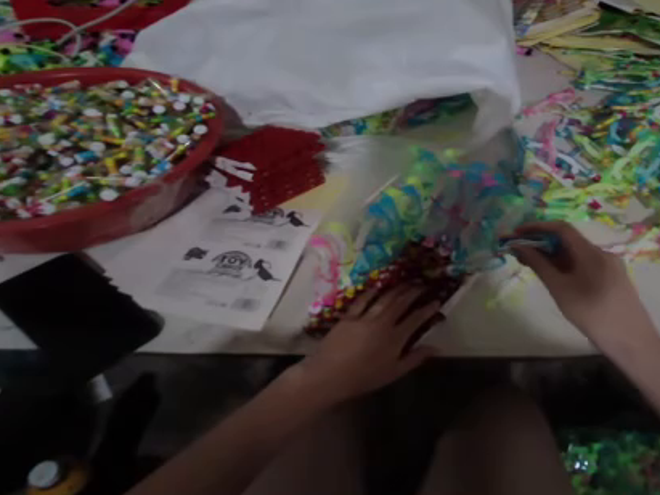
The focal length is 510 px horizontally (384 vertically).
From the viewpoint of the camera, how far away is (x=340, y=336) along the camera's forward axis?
490 millimetres

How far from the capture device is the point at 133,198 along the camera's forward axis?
0.51 m

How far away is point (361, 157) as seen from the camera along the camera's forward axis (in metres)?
0.68

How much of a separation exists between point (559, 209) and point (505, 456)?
0.37m

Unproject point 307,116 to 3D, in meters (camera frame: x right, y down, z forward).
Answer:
(-0.032, -0.214, 0.622)

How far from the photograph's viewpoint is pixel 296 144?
58.8cm

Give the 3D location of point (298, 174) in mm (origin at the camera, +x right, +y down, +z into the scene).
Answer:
(-39, -114, 613)

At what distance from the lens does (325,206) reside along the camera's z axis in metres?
0.60

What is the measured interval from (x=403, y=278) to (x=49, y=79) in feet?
1.82

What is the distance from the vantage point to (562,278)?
1.189 feet

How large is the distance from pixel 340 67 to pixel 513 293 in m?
0.42

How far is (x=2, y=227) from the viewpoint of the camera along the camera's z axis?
1.677 feet

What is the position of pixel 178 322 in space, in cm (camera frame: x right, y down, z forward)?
(-14.0, 8.9, 56.6)

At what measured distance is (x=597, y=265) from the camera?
1.126 ft

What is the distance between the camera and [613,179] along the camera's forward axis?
653 millimetres
